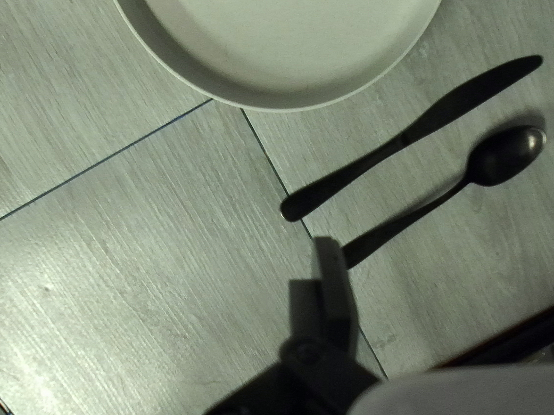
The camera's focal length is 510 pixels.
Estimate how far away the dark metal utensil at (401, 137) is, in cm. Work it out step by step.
Real size ≈ 23.6 cm
Endpoints: (282, 214), (532, 55)
Size in pixels = √((532 - 282)² + (214 - 55)²) = 296 px
Distance = focal length · real size / size in pixels = 510 · 23.6 / 296 = 40.7 cm
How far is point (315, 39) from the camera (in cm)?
38.3
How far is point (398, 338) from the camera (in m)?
0.465
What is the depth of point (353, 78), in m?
0.385
